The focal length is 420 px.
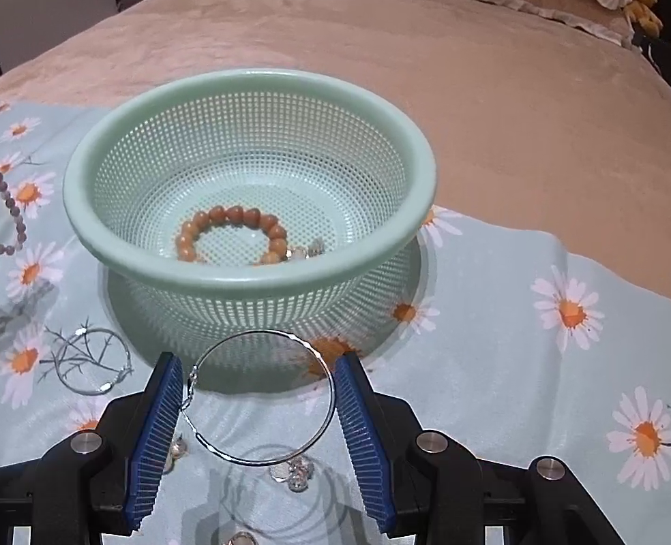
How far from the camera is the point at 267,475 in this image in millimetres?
178

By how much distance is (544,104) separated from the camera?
0.46 metres

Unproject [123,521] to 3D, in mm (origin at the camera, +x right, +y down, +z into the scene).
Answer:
(-36, 46, 59)

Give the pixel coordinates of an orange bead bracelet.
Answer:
(233,219)

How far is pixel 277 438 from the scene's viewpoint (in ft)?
0.63

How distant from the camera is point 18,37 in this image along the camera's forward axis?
4.131 ft

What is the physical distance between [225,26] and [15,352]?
2.181 feet

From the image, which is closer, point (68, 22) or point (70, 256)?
point (70, 256)

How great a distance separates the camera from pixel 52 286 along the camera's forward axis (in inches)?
9.16

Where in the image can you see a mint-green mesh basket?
(90, 161)

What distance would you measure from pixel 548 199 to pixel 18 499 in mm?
377

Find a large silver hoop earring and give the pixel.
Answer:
[325, 419]

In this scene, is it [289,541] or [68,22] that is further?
[68,22]

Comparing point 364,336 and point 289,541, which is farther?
point 364,336

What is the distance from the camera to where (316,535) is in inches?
6.28

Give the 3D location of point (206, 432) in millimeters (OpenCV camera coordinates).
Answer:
(-61, 80, 189)

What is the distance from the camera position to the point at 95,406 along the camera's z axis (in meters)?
0.19

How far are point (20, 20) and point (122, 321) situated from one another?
1977 millimetres

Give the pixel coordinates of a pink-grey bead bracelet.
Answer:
(8, 208)

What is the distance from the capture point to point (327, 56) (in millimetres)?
515

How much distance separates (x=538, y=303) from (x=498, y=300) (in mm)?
28
